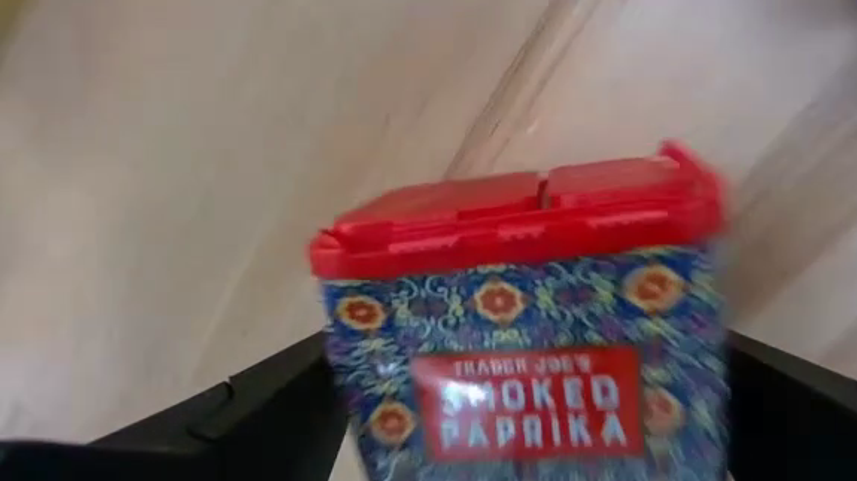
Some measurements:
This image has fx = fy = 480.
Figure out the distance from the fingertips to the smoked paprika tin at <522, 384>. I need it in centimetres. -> 3.2cm
